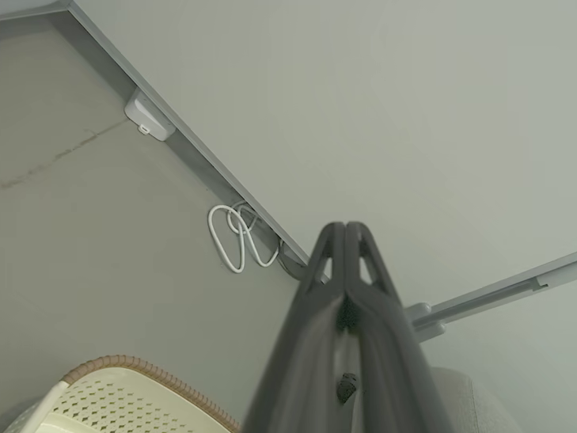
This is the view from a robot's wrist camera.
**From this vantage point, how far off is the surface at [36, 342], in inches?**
Approximately 20.3 inches.

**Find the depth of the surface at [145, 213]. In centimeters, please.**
Roughly 72.6 centimeters.

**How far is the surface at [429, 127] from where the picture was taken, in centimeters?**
I'd estimate 66.7 centimeters.

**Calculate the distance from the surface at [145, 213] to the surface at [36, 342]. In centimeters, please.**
approx 26.8 centimeters

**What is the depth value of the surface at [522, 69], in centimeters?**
Estimated at 57.3 centimeters.

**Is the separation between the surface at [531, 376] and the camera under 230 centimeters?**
yes

